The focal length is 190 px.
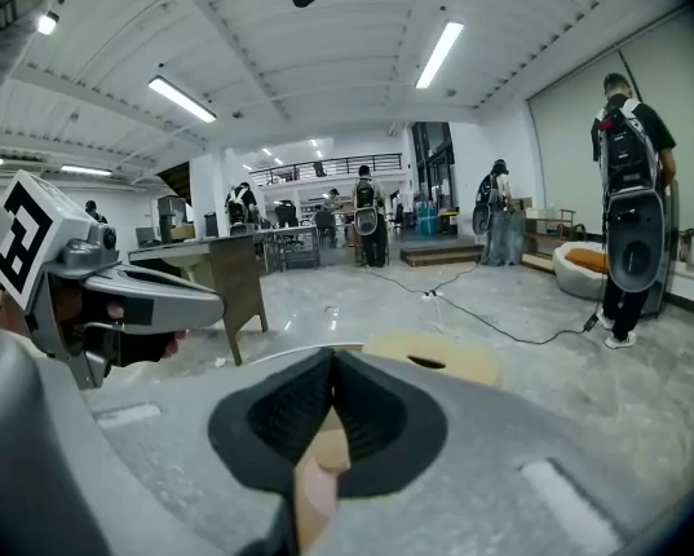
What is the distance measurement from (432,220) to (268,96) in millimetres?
4956

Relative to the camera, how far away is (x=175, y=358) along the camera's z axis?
1.09 meters

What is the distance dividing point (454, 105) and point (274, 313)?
16.242 ft

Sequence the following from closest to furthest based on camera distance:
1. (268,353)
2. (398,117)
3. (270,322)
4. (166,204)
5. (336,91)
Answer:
(268,353) < (270,322) < (336,91) < (398,117) < (166,204)

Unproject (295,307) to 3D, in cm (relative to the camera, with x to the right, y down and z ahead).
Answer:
(-55.2, 32.2, 206.2)

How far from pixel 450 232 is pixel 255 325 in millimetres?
5286

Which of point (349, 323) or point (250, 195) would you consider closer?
point (349, 323)

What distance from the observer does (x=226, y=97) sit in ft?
6.47

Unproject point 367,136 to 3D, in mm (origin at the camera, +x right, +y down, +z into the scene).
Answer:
(854, -5130, 6012)

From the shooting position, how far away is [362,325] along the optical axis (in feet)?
5.28

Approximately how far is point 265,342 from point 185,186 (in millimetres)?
5941

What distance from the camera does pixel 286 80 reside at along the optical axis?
1.94m

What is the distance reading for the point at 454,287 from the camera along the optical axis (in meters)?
2.15

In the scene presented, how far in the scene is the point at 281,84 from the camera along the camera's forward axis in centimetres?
200.1

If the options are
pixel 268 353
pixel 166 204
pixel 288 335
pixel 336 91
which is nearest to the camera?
pixel 268 353

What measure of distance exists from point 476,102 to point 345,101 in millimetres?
2708

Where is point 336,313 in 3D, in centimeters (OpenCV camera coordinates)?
(-9.5, 34.0, 185.4)

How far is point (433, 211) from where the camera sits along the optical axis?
5.18 metres

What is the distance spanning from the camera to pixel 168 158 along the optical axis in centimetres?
307.0

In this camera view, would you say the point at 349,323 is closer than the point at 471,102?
Yes

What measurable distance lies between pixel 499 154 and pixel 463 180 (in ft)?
4.94

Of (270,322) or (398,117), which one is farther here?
(398,117)

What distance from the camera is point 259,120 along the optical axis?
2.92 m
